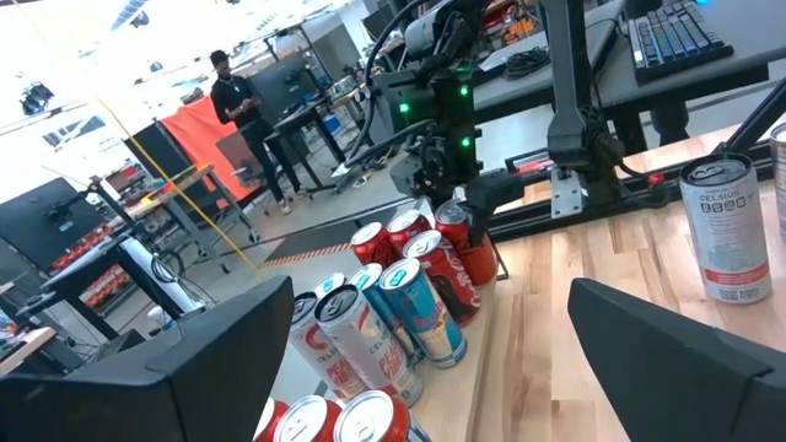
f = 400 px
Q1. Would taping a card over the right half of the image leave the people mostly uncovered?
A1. Yes.

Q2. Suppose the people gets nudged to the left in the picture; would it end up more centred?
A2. No.

